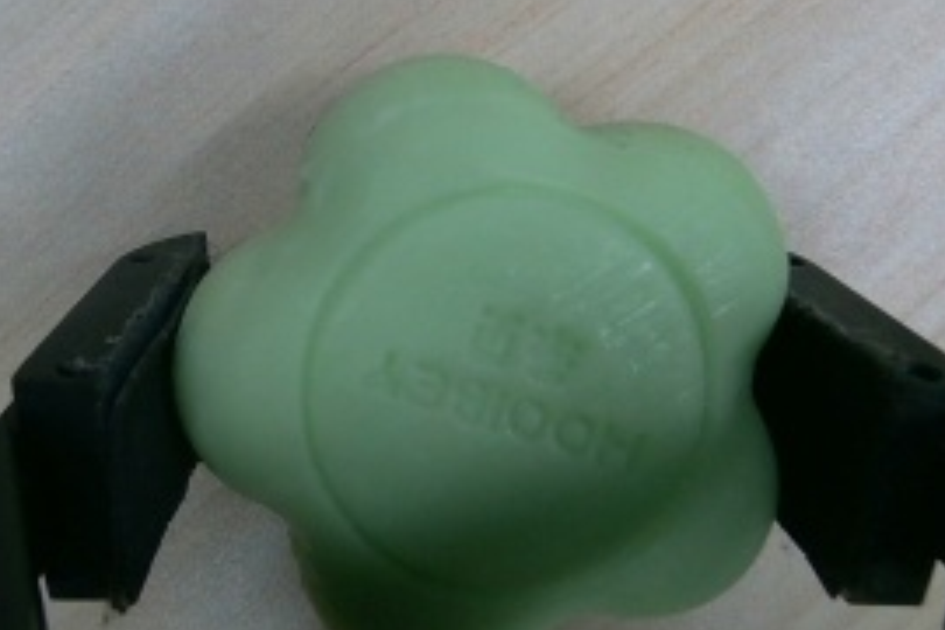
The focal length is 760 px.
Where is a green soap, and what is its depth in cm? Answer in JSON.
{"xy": [467, 351], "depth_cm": 6.8}
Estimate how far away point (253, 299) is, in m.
0.072
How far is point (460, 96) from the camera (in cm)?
7.1
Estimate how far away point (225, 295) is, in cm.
7.3
